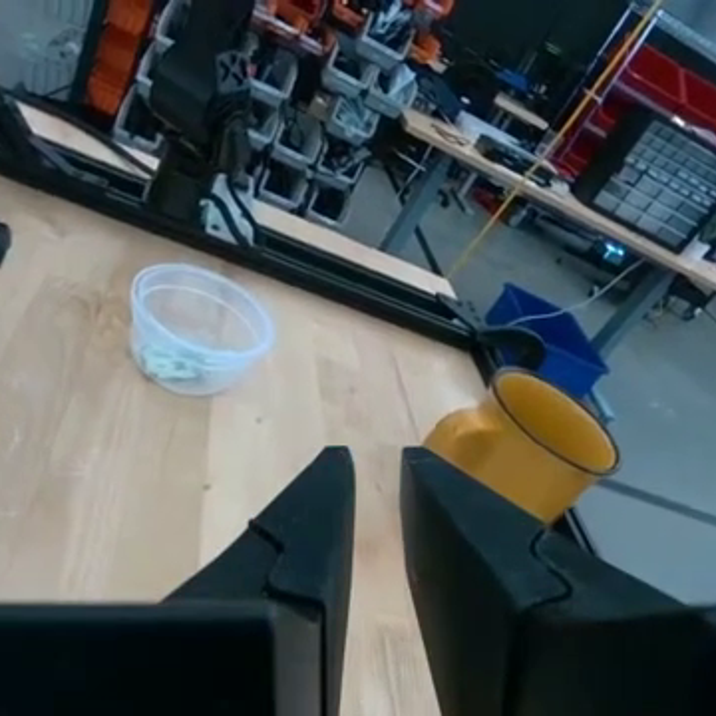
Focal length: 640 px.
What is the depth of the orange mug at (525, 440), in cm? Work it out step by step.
Real span ≈ 9.7 cm
Edges: (474, 406), (591, 484)
Span in the image = sqrt((591 - 474)^2 + (484 - 406)^2) = 141 px
Depth = focal length * real span / span in the image = 640 * 9.7 / 141 = 44.0 cm
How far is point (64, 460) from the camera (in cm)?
36.8
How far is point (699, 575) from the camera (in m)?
2.300
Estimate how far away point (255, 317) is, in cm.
49.4
